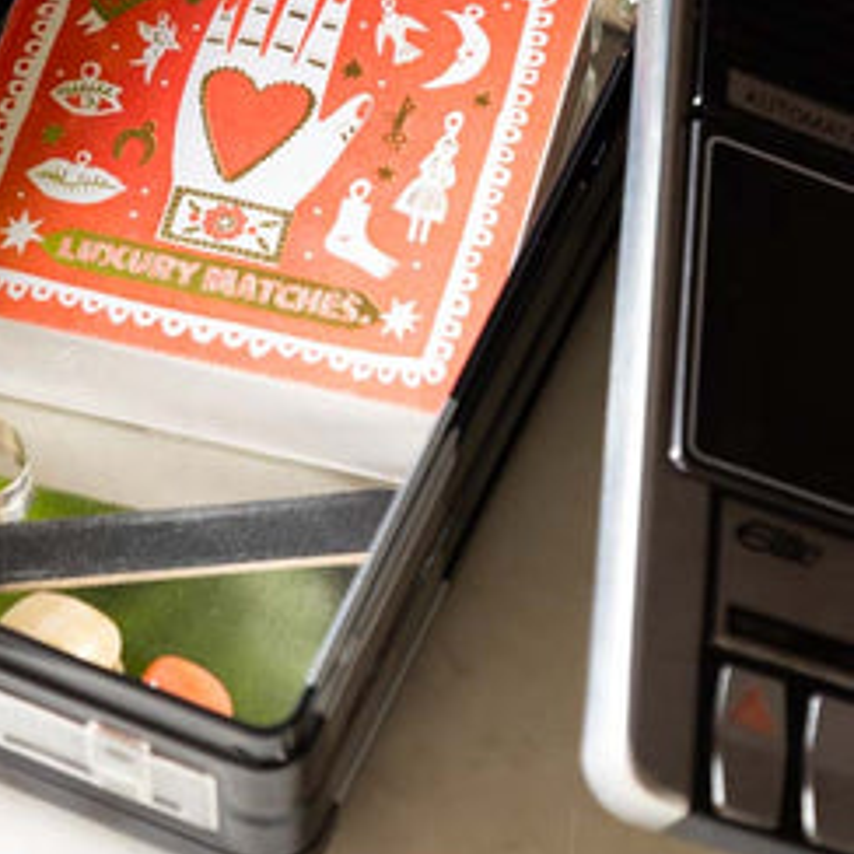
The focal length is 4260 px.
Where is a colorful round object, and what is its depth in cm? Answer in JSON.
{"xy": [68, 628], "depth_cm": 72.8}
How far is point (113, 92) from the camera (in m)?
0.781
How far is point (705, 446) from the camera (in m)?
0.679
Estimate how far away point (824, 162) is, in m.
0.713
